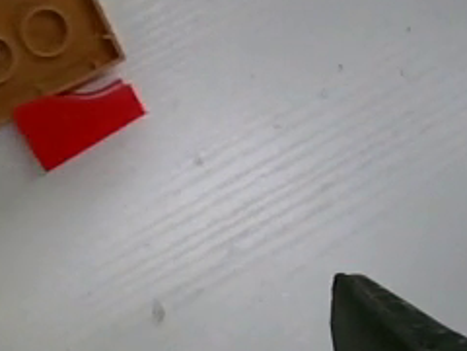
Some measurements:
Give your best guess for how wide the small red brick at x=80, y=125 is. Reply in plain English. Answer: The physical width of the small red brick at x=80, y=125 comes out to 1.6 cm.
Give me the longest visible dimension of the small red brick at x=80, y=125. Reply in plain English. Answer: At its longest, the small red brick at x=80, y=125 measures roughly 3.2 cm.
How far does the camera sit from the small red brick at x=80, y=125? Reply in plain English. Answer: The range from the camera to the small red brick at x=80, y=125 is 20.4 cm.
